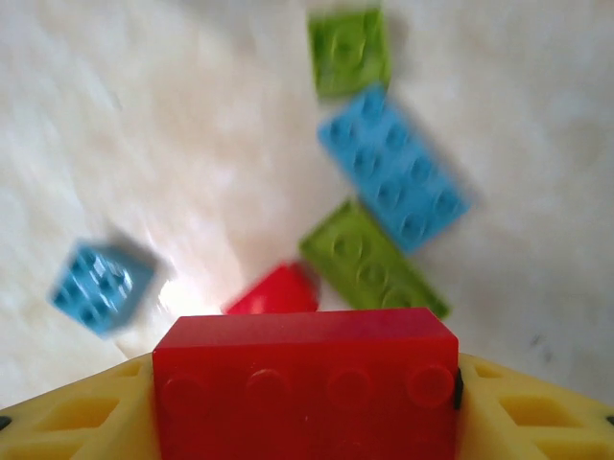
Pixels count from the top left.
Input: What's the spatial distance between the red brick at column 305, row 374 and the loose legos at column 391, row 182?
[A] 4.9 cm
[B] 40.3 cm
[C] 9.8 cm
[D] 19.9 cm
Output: [C] 9.8 cm
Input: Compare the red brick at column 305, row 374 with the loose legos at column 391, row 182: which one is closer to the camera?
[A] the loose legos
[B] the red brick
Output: [B] the red brick
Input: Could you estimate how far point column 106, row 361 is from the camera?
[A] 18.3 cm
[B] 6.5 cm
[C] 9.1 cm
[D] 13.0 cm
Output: [A] 18.3 cm
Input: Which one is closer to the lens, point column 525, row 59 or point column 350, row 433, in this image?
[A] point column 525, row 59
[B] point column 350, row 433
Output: [B] point column 350, row 433
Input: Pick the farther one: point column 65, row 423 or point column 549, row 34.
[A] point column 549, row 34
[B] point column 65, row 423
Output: [A] point column 549, row 34
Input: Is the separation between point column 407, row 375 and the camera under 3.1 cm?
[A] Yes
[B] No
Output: [B] No
